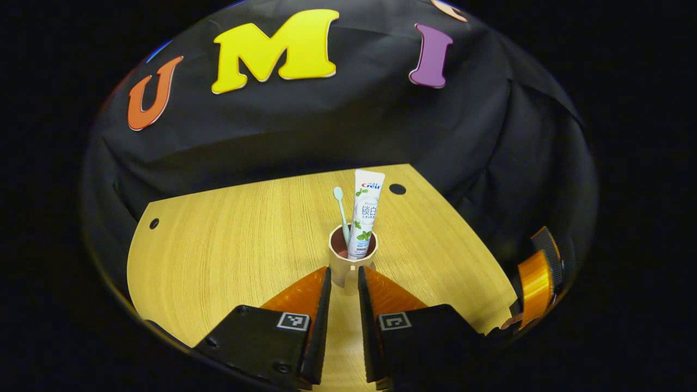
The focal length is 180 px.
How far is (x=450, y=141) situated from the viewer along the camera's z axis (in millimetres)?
418

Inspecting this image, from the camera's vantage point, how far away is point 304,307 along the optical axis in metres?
0.076

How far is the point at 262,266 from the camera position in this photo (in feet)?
0.836

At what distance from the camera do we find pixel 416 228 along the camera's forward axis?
0.338 m

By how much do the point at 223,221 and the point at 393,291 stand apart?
1.282 feet

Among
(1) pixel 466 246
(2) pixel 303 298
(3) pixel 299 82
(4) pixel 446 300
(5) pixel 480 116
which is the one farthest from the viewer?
(5) pixel 480 116

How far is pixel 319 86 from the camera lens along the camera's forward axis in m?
0.273

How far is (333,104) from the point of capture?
311 millimetres

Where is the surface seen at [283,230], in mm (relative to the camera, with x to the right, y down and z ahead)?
(-127, 74, 319)

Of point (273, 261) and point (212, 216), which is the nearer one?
point (273, 261)

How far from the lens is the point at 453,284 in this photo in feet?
0.768

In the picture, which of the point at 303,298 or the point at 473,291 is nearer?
the point at 303,298

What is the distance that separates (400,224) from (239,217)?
0.359 meters

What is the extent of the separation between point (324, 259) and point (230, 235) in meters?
0.212

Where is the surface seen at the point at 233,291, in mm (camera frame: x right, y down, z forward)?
(-198, 183, 206)

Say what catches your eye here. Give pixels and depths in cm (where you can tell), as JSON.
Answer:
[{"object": "wooden desktop", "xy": [218, 256], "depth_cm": 25.3}, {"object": "pale green toothbrush", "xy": [341, 213]}, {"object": "white toothpaste tube", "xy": [367, 210]}, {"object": "beige cup", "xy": [352, 265]}]

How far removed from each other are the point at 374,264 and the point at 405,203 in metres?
0.191

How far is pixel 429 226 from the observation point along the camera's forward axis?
34.4 cm
